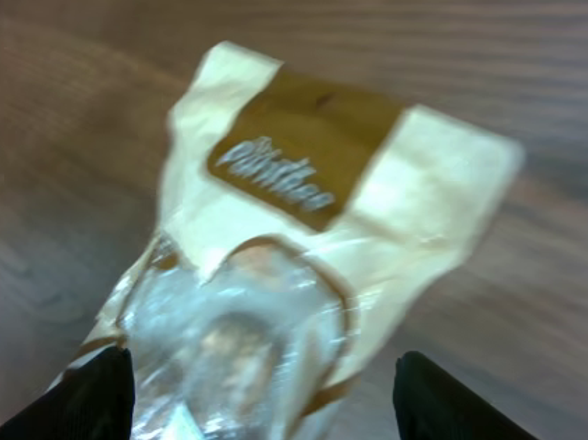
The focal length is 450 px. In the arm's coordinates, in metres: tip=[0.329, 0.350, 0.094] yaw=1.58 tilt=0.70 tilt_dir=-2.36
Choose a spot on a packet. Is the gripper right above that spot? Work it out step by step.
Packet: at (332, 187)
Going straight down, the gripper lands at: (388, 308)
Offset right in the image ≈ -0.019 m
Offset up in the image ≈ 0.047 m
Image right, in the arm's axes = (cos(yaw), sin(yaw)) = (cos(1.58), sin(1.58)) = (-0.009, 1.000)
Image up, in the arm's axes = (-sin(yaw), cos(yaw)) = (-1.000, -0.009)
Move = offset right · image right + offset up · image up = -0.019 · (-0.009, 1.000) + 0.047 · (-1.000, -0.009) = (-0.047, -0.019) m
Target = tip + move = (0.329, 0.350) + (-0.047, -0.019) = (0.282, 0.331) m
Distance to move = √((-0.047)² + (-0.019)²) = 0.051 m
Lined up (within 0.02 m)? 0.051 ≥ 0.02, so no
